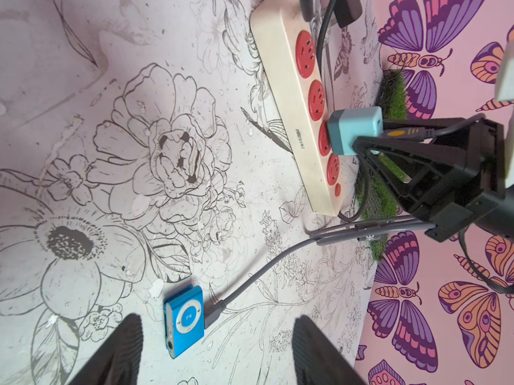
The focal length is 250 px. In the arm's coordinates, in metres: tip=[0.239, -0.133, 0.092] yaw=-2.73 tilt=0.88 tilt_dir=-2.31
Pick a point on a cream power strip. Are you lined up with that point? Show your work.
Cream power strip: at (281, 29)
Where the gripper would land, going straight down: (116, 262)
Offset right in the picture ≈ 0.127 m
Offset up in the picture ≈ 0.148 m
Picture right, in the arm's axes = (cos(yaw), sin(yaw)) = (cos(-2.73), sin(-2.73)) = (-0.916, -0.400)
Picture up, in the arm's axes = (-sin(yaw), cos(yaw)) = (0.400, -0.916)
Move = offset right × picture right + offset up × picture up = 0.127 × (-0.916, -0.400) + 0.148 × (0.400, -0.916) = (-0.057, -0.186) m
Target = tip + move = (0.239, -0.133) + (-0.057, -0.186) = (0.182, -0.319) m
Distance to move = √((-0.057)² + (-0.186)²) = 0.195 m
Lined up (within 0.02 m)? 0.195 ≥ 0.02, so no
